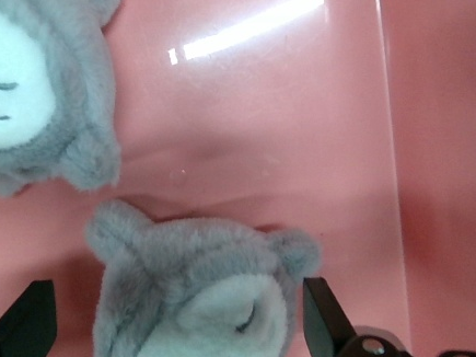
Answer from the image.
If the plush toy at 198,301 were slid to the pink bin at 381,123, which way would it move in the image, down or up?
(A) down
(B) up
B

For the pink bin at 381,123, the stationary target, which direction must the plush toy be moved horizontally in the image?
(A) left
(B) right
B

After a forward step of 20 millimeters, would the gripper's fingertips sit beyond the pink bin at 381,123?
(A) No
(B) Yes
A

